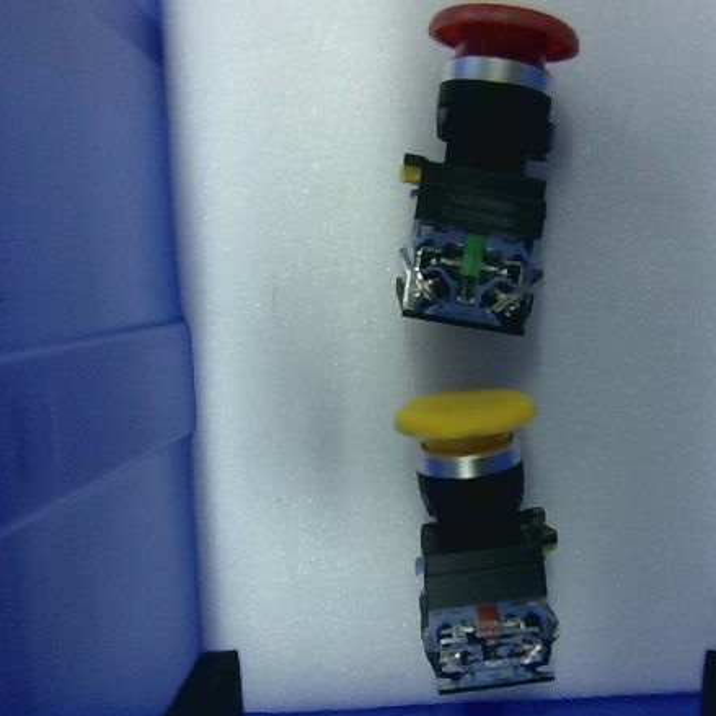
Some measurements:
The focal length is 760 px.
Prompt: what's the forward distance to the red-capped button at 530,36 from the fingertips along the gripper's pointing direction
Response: 3.1 centimeters

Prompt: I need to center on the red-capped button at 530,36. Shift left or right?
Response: right

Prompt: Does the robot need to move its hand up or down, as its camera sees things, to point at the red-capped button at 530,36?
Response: up

